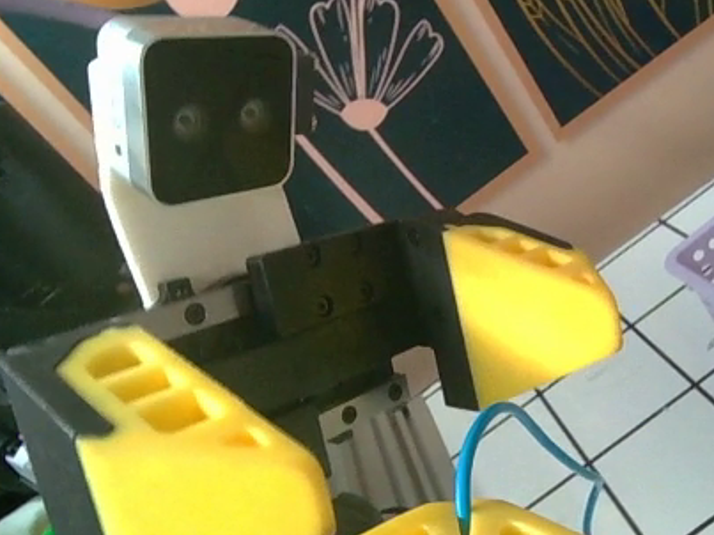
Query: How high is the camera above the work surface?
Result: It's 0.401 metres up.
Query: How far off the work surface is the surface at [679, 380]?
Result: It's 0.000 metres up.
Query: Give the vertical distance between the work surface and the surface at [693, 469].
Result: It's 0.000 metres up.
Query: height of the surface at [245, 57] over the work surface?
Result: It's 0.386 metres up.
